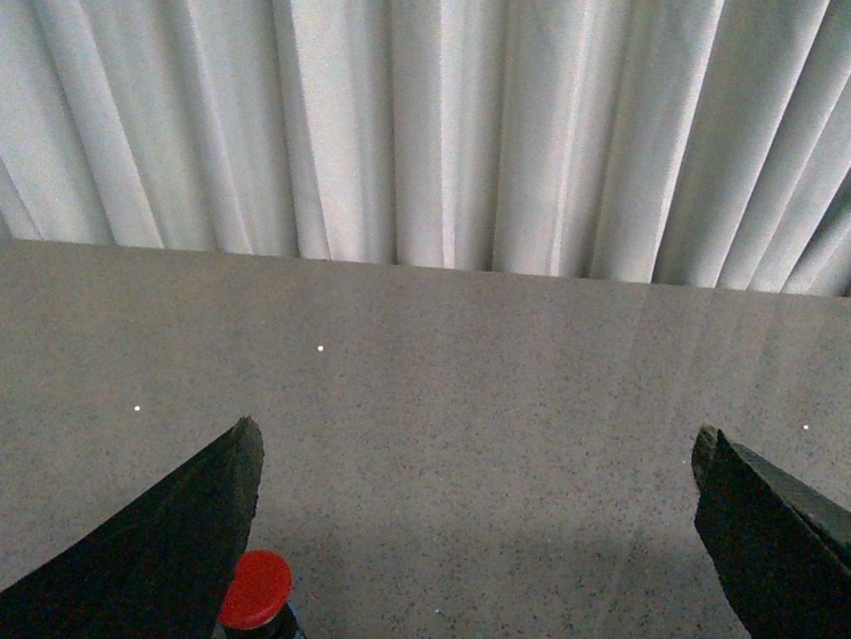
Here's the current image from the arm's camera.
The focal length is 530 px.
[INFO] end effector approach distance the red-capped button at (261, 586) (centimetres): 6
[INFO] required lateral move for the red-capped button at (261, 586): left
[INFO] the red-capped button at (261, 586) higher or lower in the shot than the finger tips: lower
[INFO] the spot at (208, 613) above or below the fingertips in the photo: below
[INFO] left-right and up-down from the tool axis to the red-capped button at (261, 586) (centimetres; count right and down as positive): -8, 14
